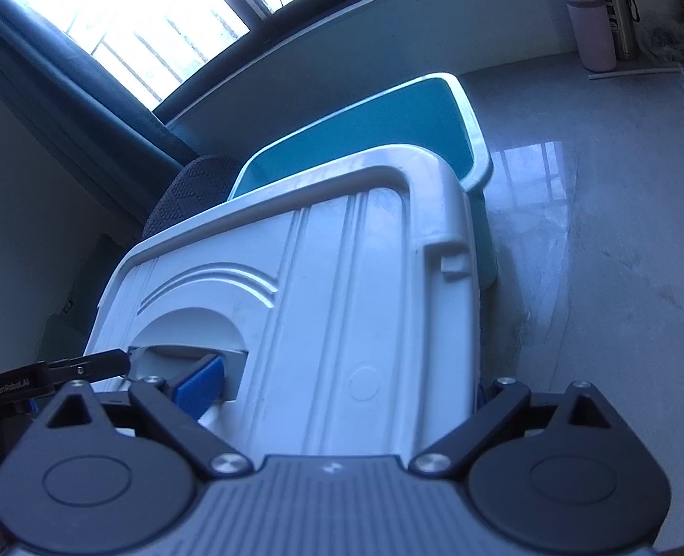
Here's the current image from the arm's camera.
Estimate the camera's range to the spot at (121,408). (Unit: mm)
About 75 mm.
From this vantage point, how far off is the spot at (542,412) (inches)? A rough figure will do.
It's 3 in away.
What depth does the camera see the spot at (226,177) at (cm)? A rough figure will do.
Depth: 95 cm.
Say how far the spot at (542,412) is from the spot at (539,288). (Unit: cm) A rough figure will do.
It comes to 31 cm.
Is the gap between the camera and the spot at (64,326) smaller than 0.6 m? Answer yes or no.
No.
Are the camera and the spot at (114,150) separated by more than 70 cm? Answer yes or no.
Yes.
